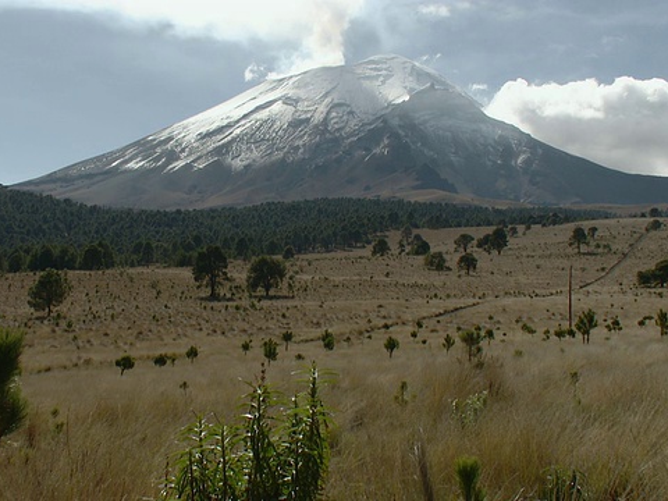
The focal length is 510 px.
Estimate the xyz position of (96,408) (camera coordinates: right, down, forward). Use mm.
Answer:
(-2957, 1970, 6279)

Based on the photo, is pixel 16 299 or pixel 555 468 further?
pixel 16 299

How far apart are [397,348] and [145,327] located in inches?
1241

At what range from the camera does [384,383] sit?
306 inches

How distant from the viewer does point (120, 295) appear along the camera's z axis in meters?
74.9

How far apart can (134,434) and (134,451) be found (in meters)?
0.88

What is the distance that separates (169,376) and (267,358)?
32.2 feet

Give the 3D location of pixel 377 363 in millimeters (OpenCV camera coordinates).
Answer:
(1148, 3007, 13583)

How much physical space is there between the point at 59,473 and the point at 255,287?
3035 inches

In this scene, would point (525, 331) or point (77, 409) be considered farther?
point (525, 331)

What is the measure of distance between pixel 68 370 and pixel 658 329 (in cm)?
3692

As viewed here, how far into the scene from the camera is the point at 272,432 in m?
2.22

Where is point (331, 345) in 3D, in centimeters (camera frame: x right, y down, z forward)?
(-16, 613, 3282)

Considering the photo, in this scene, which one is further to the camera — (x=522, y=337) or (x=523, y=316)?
(x=523, y=316)

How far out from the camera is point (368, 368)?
11.7 meters

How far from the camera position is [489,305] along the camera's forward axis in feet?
199

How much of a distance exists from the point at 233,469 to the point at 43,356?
38.2m

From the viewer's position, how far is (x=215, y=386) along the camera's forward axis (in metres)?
10.8

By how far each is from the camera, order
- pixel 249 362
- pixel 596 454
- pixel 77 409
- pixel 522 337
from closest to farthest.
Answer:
1. pixel 596 454
2. pixel 77 409
3. pixel 249 362
4. pixel 522 337

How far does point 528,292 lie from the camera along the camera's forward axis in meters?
76.9

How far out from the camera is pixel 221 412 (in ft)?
19.3

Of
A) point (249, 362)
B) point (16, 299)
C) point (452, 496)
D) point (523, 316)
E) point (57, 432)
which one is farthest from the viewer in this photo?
point (16, 299)

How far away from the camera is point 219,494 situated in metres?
2.15
